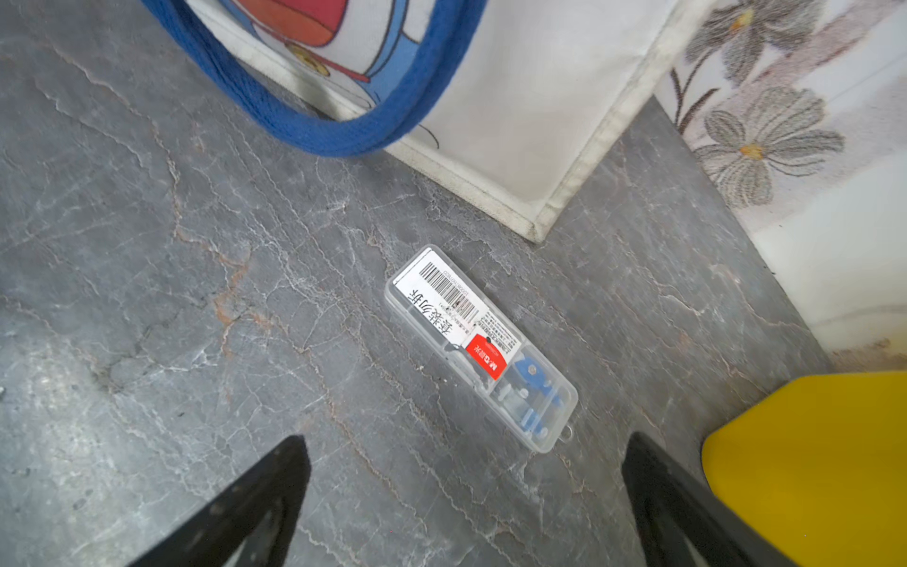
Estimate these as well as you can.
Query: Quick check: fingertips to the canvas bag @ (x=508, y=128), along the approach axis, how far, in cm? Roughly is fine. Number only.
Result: 11
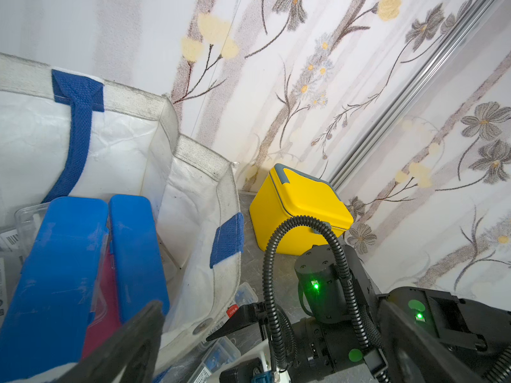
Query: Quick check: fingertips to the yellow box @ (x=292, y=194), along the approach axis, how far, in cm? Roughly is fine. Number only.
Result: 33
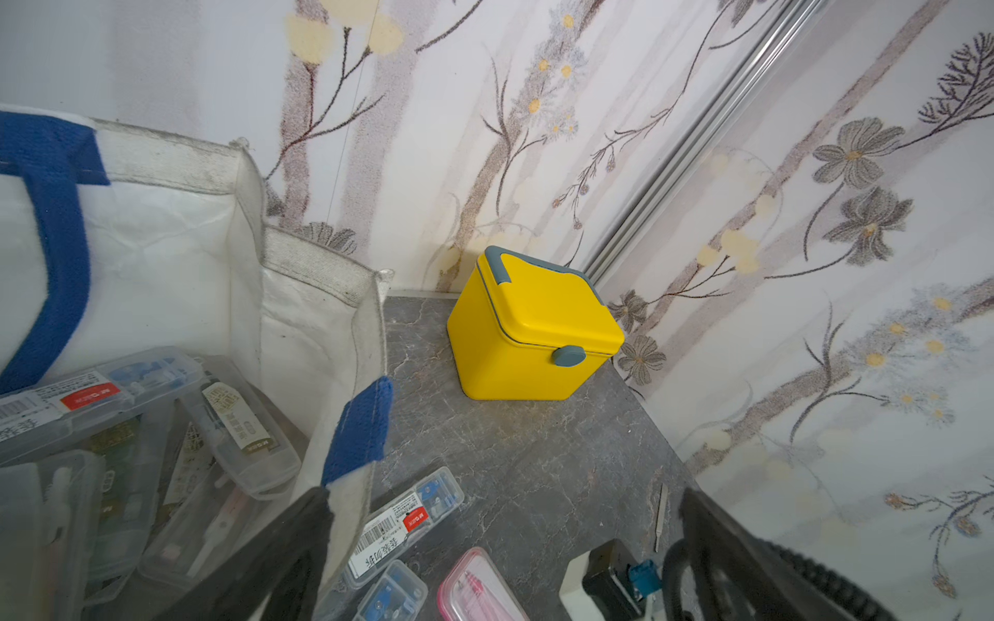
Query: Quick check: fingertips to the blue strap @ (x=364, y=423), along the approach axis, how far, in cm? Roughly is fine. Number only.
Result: 5
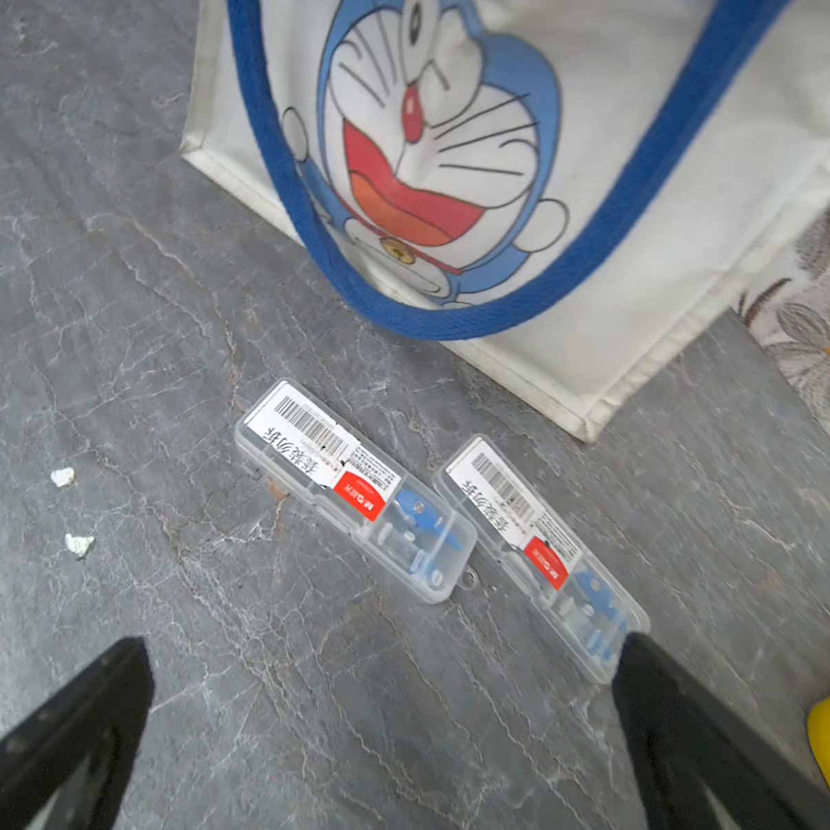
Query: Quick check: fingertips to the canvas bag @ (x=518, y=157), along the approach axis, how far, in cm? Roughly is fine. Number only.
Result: 12
